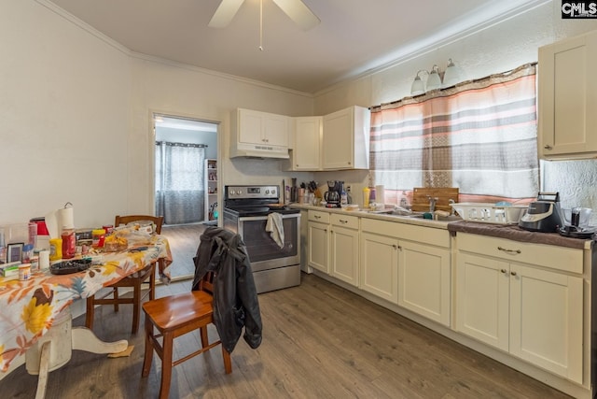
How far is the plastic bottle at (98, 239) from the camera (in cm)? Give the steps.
Edges: (98, 228), (98, 248)
Actual size ≈ 12.9 cm
Apparent size = 248 − 228 = 20 px
Focal length ≈ 270 px
Distance = focal length × actual size ÷ apparent size = 270 × 12.9 ÷ 20 = 174.2 cm
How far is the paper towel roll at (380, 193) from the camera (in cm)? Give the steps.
Edges: (379, 185), (380, 203)
Actual size ≈ 21.5 cm
Apparent size = √((380 − 379)² + (203 − 185)²) = 18 px
Distance = focal length × actual size ÷ apparent size = 270 × 21.5 ÷ 18 = 322.5 cm
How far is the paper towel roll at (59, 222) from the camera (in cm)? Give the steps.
Edges: (46, 228), (73, 212)
Actual size ≈ 18.5 cm
Apparent size = √((73 − 46)² + (228 − 212)²) = 31 px
Distance = focal length × actual size ÷ apparent size = 270 × 18.5 ÷ 31 = 161.1 cm
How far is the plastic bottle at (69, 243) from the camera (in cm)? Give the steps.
Edges: (68, 228), (69, 258)
Actual size ≈ 16.6 cm
Apparent size = √((69 − 68)² + (258 − 228)²) = 30 px
Distance = focal length × actual size ÷ apparent size = 270 × 16.6 ÷ 30 = 149.4 cm
